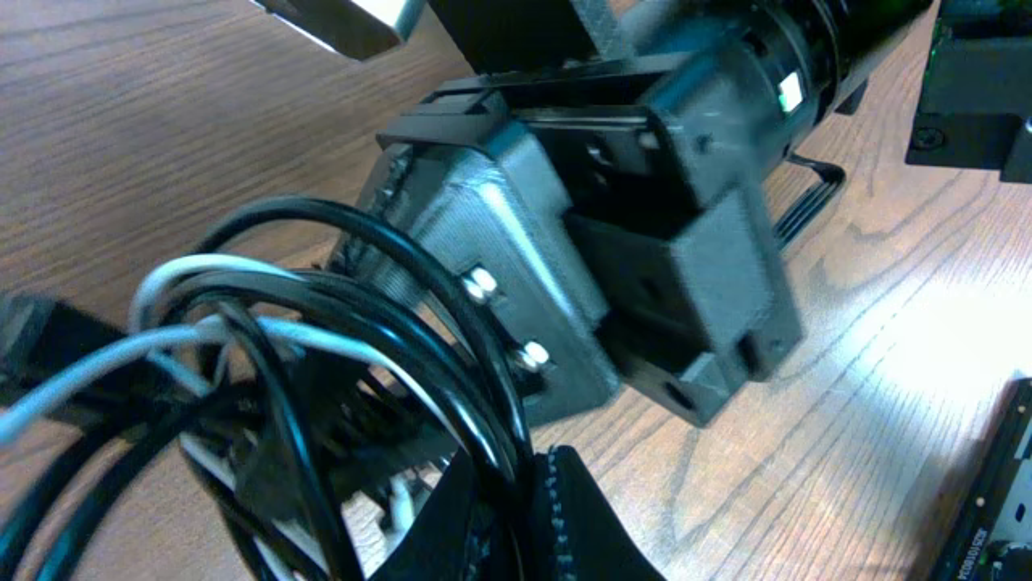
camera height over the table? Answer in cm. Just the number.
29.4
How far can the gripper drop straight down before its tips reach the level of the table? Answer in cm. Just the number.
19.8
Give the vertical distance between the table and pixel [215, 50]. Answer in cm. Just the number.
0.0
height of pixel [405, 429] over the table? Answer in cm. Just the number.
17.6
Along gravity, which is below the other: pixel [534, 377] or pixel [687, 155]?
pixel [534, 377]
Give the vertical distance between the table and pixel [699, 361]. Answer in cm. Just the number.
21.5
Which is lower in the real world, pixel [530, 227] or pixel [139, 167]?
pixel [139, 167]
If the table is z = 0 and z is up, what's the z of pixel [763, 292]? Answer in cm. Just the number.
22.4
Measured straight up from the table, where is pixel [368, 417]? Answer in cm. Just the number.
17.3
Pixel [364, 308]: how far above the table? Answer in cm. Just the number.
20.2
